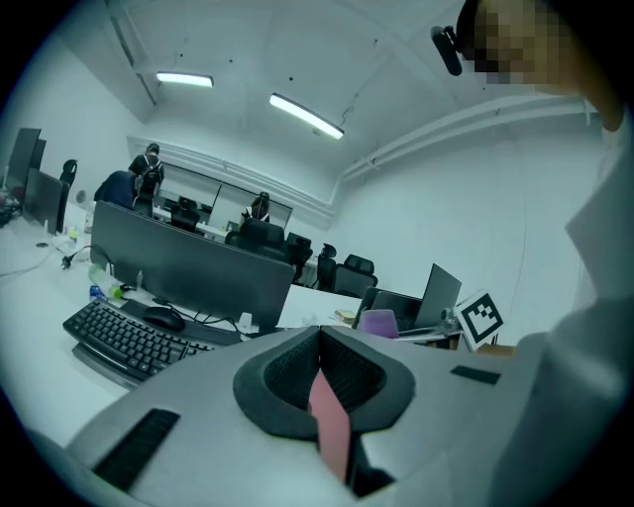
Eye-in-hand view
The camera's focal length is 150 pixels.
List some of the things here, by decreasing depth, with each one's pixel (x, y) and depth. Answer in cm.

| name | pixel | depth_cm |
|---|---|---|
| black computer monitor | [292, 238] | 293.8 |
| black office chair | [300, 253] | 276.9 |
| black office chair | [327, 264] | 207.0 |
| black office chair | [184, 216] | 185.8 |
| black office chair | [359, 263] | 173.0 |
| black office chair | [347, 281] | 171.7 |
| black office chair | [255, 236] | 111.4 |
| black computer monitor | [443, 290] | 71.3 |
| purple container | [380, 323] | 24.0 |

